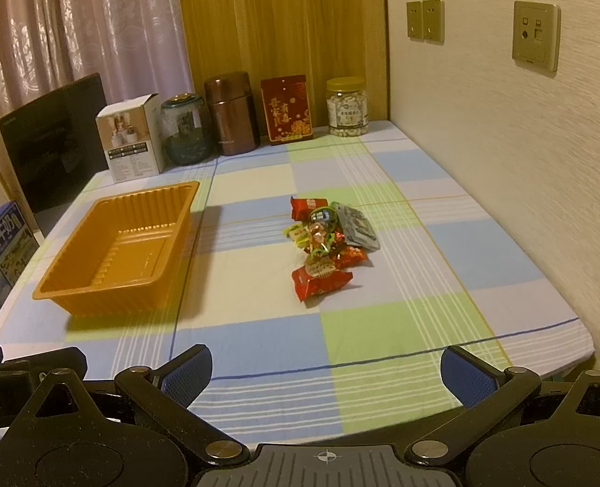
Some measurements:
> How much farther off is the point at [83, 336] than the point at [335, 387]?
8.7cm
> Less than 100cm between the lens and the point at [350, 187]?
yes
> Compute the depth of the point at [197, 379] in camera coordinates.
10.9cm
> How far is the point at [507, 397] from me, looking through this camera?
6.7cm
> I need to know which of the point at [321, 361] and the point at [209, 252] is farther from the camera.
the point at [209, 252]
